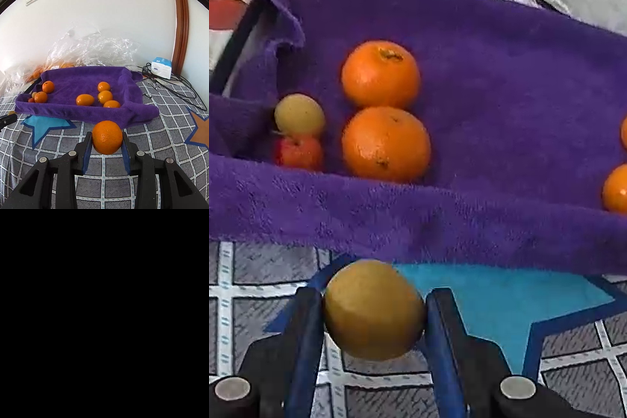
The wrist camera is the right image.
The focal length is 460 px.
Side to side, the width of the yellow-brown round fruit at (371, 310) is about 2.7 cm.
Comparing how far the small yellow fruit at (298, 113) and the yellow-brown round fruit at (371, 310) are from the camera, the farther is the small yellow fruit.
